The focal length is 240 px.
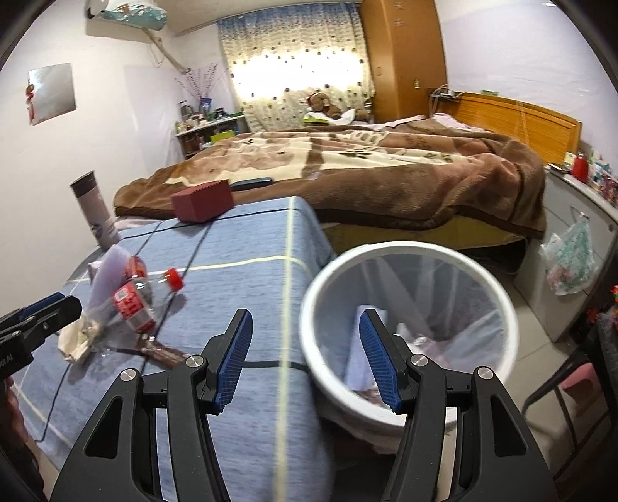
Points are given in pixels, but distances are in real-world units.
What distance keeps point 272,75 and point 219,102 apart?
26.34 inches

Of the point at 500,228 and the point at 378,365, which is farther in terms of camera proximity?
the point at 500,228

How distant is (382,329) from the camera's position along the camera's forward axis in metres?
0.096

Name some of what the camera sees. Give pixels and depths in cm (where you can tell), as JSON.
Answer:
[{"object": "bottle", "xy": [142, 293], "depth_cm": 23.1}, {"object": "hanging plastic bag", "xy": [571, 258]}, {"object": "white mesh bin", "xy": [409, 316]}]

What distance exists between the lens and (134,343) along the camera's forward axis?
0.223m

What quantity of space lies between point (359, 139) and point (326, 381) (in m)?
1.248

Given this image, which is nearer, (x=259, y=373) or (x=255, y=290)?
(x=259, y=373)

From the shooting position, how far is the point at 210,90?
6.796 ft

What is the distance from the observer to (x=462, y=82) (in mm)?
1197

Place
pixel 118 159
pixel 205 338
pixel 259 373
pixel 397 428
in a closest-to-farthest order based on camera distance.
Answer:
pixel 397 428, pixel 259 373, pixel 205 338, pixel 118 159

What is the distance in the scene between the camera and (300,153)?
0.952m

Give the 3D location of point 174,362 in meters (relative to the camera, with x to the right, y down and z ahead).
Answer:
(-0.128, 0.106, 0.197)

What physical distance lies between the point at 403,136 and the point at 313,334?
1.101 m

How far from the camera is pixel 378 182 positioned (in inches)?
24.66

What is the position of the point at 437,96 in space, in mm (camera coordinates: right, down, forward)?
(1097, -1304, 1387)

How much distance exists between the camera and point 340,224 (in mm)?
647

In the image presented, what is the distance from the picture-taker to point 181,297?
0.284m

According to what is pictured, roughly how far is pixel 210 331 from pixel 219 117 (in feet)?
8.324
